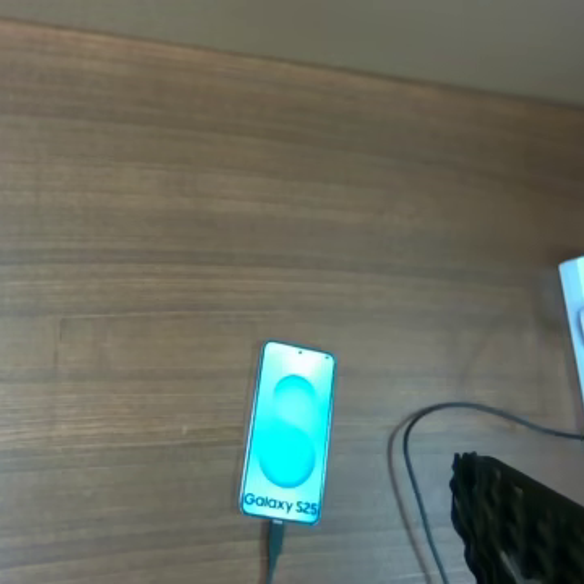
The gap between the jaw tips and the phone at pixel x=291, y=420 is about 37.1 centimeters.
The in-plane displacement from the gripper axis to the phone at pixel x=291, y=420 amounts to 6.3 centimeters to the right and 22.5 centimeters down.
